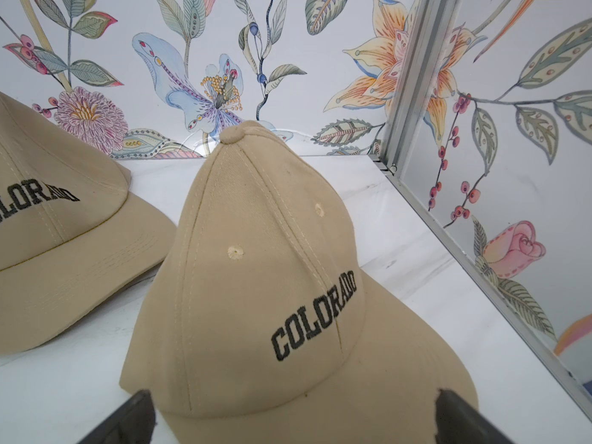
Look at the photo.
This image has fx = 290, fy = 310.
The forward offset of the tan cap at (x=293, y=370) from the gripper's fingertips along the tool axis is 0.053 m.
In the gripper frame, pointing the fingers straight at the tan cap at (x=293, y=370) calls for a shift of 0.001 m to the left and 0.043 m down.
